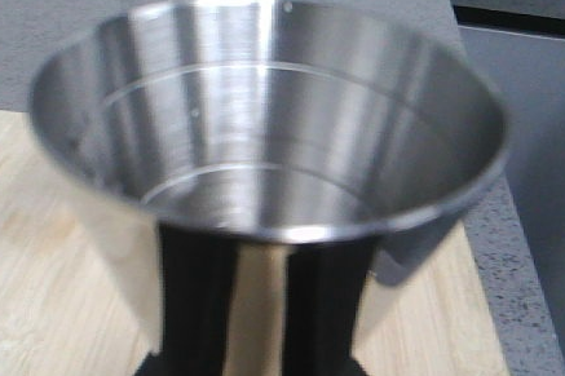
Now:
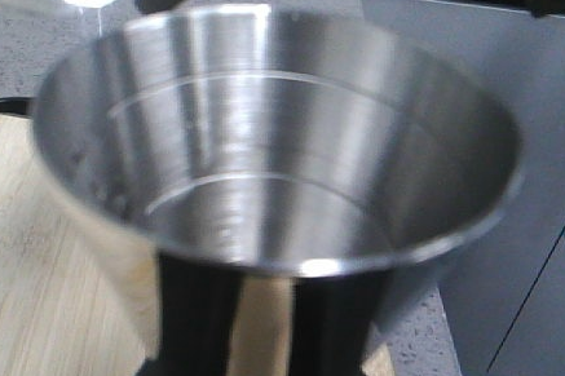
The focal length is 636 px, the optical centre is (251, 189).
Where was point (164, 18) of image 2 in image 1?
moved
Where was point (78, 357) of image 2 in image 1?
hidden
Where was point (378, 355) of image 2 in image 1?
[497, 365]
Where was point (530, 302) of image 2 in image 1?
out of view
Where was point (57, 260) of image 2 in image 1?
hidden
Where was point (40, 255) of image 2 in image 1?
hidden
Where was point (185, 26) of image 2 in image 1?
moved
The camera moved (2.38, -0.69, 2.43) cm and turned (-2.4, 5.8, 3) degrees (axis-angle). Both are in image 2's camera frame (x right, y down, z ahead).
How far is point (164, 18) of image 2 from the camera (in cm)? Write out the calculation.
Match in image 1: it moved, so can't triangulate
Depth ≈ 10.4 cm
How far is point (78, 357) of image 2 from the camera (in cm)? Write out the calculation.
Match in image 1: hidden, so can't triangulate
Depth ≈ 20.1 cm
